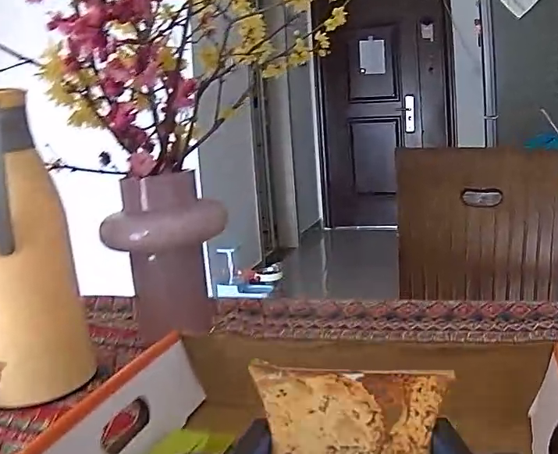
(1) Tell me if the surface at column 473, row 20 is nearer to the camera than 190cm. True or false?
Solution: false
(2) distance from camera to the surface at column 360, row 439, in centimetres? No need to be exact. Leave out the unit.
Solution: 11
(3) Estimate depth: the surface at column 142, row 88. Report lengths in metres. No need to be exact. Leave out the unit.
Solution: 0.54
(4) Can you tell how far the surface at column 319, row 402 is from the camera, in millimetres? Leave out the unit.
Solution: 117
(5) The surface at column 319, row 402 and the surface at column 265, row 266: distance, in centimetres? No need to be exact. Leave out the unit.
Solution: 378
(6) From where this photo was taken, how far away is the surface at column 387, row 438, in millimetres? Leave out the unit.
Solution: 113
